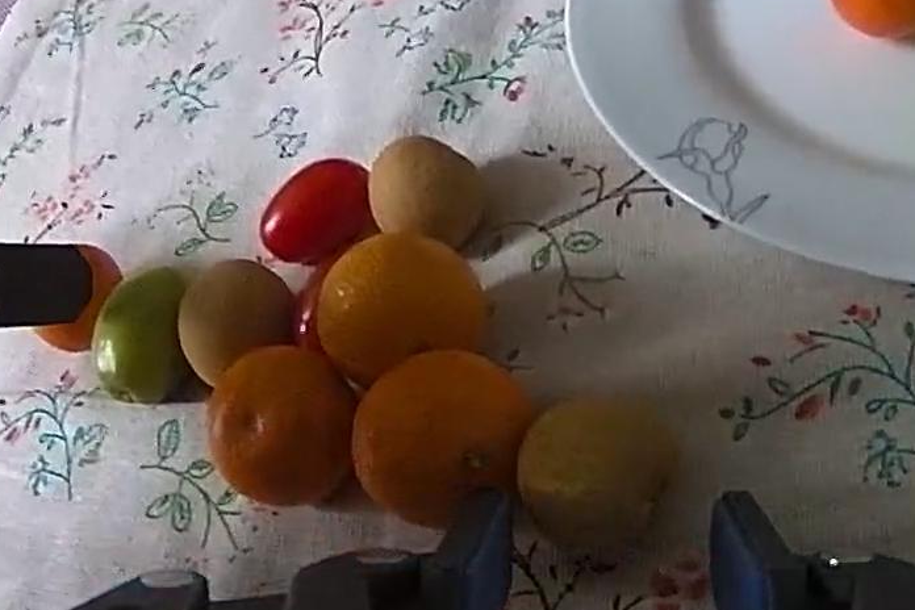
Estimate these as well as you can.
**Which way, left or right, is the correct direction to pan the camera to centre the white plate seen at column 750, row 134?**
right

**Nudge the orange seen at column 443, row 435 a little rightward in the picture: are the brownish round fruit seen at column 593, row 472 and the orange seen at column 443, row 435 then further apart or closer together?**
closer together

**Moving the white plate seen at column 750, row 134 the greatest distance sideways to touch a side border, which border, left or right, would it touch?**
left

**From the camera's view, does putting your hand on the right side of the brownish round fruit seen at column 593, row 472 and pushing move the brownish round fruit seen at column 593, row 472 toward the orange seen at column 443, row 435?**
yes

